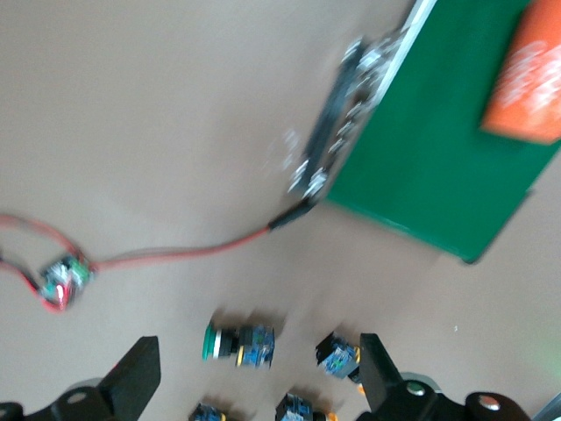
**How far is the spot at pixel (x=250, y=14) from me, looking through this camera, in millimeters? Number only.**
273

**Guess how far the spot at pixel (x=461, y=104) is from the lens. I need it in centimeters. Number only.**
24.0

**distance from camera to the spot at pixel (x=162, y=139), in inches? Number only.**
12.1

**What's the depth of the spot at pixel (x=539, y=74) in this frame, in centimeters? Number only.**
21.2

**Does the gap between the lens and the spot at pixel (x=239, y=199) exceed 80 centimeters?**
no

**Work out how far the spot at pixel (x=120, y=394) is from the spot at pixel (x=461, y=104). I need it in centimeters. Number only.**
26.2

